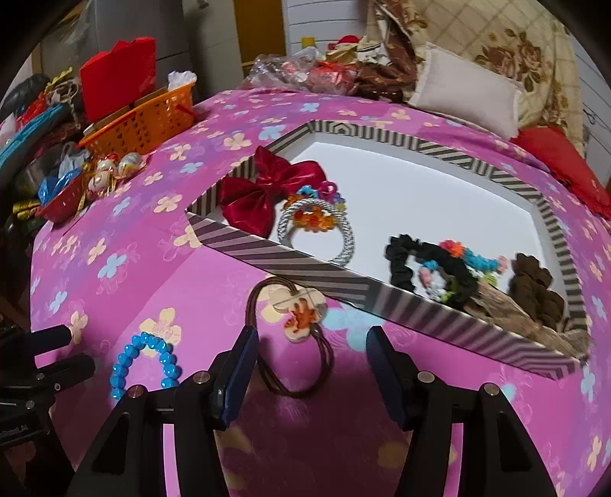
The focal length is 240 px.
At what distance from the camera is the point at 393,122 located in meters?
0.329

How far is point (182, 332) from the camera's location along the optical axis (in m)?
0.142

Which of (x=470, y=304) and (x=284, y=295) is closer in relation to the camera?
(x=470, y=304)

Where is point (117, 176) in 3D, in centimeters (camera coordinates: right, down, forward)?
(-34.5, -17.3, 29.7)

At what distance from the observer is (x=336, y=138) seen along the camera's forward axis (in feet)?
0.923

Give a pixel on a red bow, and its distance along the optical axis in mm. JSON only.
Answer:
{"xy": [267, 191], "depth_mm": 196}

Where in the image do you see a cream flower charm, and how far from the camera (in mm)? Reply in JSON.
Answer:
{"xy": [302, 309], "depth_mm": 142}

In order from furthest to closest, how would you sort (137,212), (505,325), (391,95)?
(391,95), (137,212), (505,325)

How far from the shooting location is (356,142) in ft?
0.892

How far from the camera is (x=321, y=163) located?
0.258m

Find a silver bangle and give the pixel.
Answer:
(346, 235)

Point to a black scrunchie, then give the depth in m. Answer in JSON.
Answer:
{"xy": [401, 263], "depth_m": 0.154}

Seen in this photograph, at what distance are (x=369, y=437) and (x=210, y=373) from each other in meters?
0.087

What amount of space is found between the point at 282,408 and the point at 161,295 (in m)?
0.126

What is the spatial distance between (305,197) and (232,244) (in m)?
0.074

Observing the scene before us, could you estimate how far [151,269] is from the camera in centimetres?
17.9

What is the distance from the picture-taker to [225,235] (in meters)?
0.152

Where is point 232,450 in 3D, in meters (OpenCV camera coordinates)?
(-0.041, 0.097, 0.096)

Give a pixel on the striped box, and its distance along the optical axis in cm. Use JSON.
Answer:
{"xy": [306, 267], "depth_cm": 13.4}

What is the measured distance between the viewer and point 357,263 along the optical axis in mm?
165

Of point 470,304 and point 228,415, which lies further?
point 470,304

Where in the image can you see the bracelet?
(167, 359)

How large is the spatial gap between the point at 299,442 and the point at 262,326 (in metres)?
0.073
